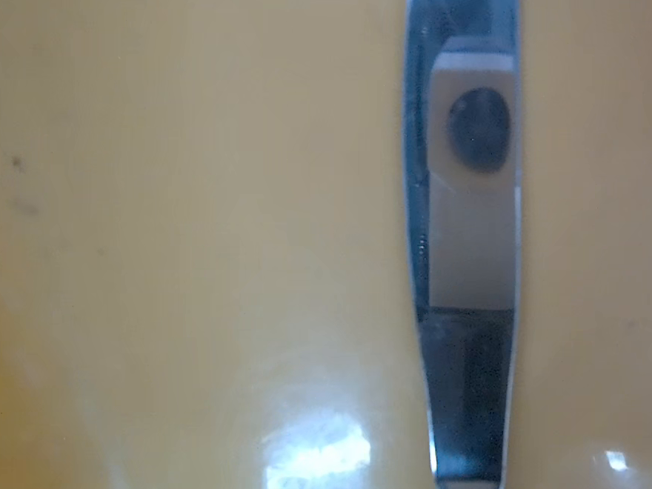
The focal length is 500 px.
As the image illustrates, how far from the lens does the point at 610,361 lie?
0.213ft

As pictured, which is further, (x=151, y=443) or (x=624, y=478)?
(x=151, y=443)

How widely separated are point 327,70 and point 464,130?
19mm

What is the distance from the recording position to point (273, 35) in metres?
0.071

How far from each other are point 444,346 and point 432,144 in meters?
0.027

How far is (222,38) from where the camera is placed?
7.3 cm

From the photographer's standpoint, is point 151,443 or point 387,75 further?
point 151,443

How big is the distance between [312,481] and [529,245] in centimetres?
5.3

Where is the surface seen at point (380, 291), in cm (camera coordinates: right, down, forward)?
(0.8, 0.7, 7.4)

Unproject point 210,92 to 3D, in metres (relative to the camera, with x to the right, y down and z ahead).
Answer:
(-0.014, -0.018, 0.075)

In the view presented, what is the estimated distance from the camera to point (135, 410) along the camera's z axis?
0.093 m

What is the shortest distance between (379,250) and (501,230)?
18 mm

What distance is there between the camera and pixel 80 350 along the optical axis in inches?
3.65

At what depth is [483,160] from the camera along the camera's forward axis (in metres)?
0.065

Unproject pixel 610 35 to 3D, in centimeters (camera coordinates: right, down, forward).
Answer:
(3.5, -2.5, 5.8)

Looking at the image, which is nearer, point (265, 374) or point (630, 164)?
point (630, 164)

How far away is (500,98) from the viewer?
0.063m

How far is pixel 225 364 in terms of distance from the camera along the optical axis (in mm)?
85

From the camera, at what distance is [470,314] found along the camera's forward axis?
7.0 cm

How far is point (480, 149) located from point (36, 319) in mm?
73
